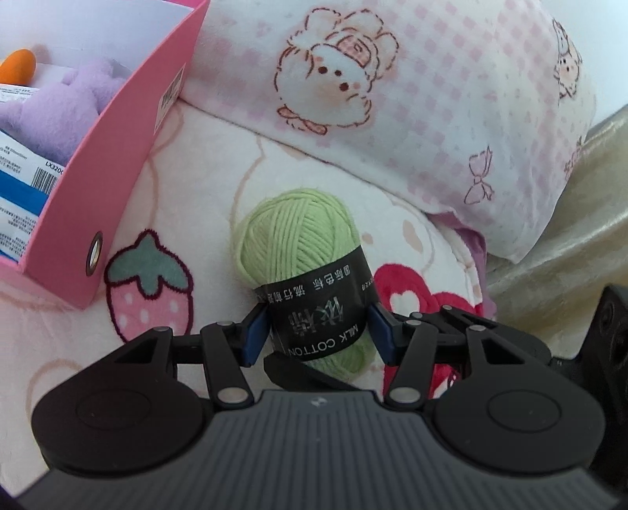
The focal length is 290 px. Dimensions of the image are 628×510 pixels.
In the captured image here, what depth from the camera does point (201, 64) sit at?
0.202m

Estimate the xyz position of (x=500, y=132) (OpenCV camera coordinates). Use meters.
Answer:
(0.222, -0.136, 0.285)

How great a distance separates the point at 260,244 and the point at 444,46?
0.889 feet

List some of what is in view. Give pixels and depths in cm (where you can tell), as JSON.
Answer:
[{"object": "cream blanket", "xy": [204, 196], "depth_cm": 20.6}, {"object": "open pink box", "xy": [118, 165], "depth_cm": 12.4}, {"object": "purple plush toy", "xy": [59, 114]}, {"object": "pink-checked pillow", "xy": [432, 98], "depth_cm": 25.6}, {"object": "yarn", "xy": [298, 251], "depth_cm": 13.3}]

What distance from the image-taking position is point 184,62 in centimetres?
16.9

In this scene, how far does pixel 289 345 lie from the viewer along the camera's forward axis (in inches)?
5.37

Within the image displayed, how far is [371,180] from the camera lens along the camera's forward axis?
30.2 cm

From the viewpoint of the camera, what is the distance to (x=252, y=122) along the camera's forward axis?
0.246 metres

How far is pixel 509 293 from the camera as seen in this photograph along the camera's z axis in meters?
0.603

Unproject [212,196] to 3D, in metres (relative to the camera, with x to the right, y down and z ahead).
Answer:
(-0.079, -0.036, 0.210)

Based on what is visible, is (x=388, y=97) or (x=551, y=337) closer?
(x=388, y=97)

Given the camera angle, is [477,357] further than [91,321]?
No

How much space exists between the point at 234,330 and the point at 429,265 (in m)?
0.249

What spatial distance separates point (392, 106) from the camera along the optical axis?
0.253 m

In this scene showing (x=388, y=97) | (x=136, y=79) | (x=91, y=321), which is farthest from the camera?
(x=388, y=97)

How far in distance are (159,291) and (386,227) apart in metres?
0.216

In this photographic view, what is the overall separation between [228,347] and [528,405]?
8.6 cm

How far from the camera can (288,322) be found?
0.442ft
